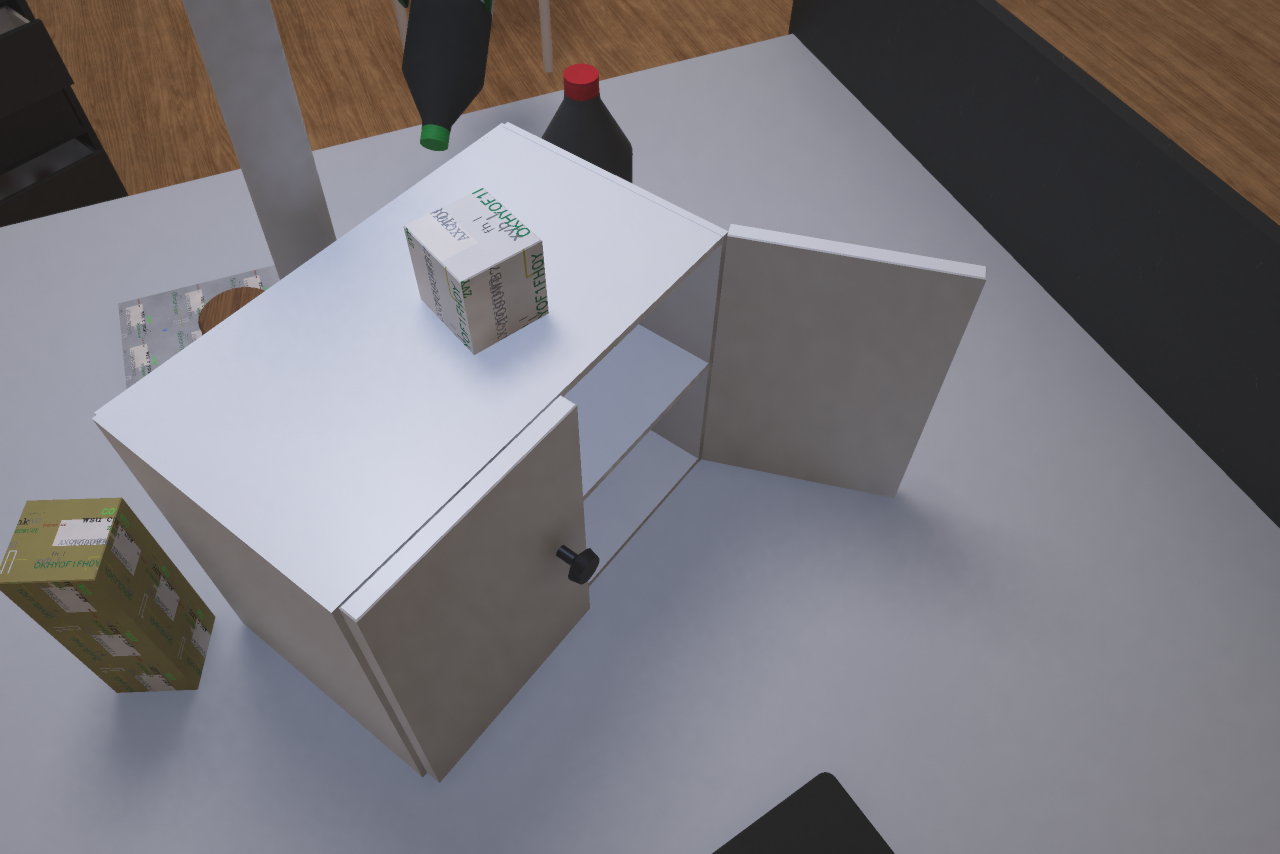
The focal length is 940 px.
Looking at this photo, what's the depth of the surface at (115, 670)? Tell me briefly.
Depth: 74.9 cm.
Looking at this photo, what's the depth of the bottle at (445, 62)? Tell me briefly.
Depth: 98.5 cm.
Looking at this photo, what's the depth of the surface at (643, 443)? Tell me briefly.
Depth: 93.9 cm.
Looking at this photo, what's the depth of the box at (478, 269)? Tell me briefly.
Depth: 58.0 cm.
